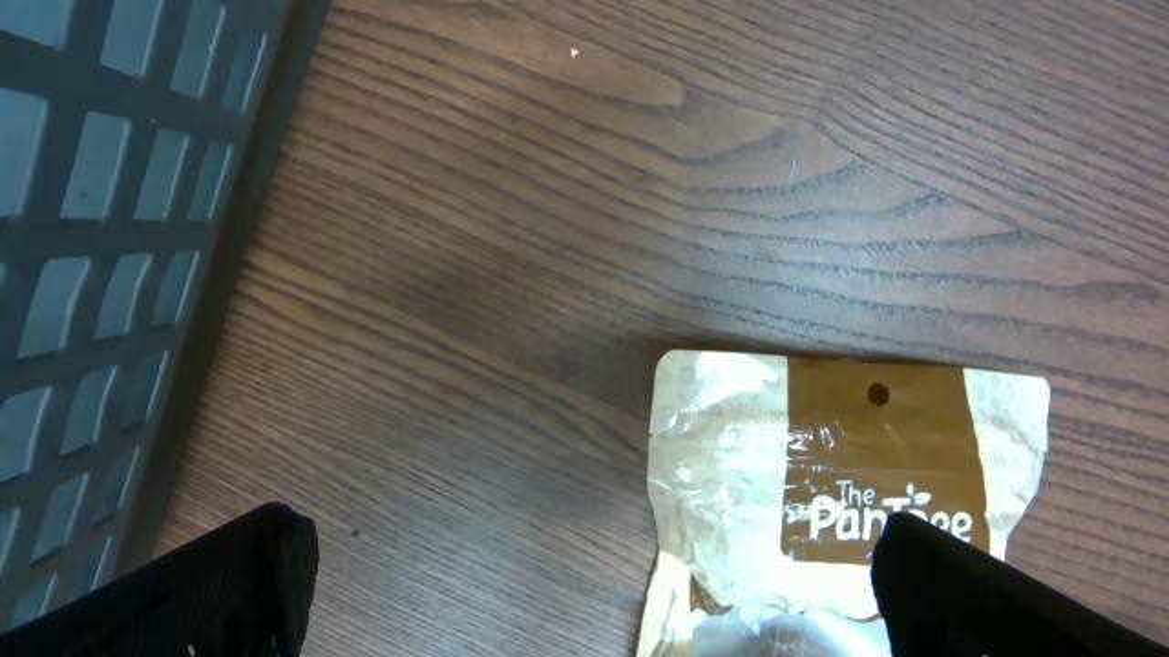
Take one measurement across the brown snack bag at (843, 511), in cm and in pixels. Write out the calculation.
Actual span ≈ 12.9 cm
Endpoints: (651, 501), (1016, 521)
Span in pixels = √((1016 - 651)² + (521 - 501)²) = 366 px
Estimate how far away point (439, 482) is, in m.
0.248
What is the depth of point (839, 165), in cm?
22.0
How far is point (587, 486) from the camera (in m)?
0.242
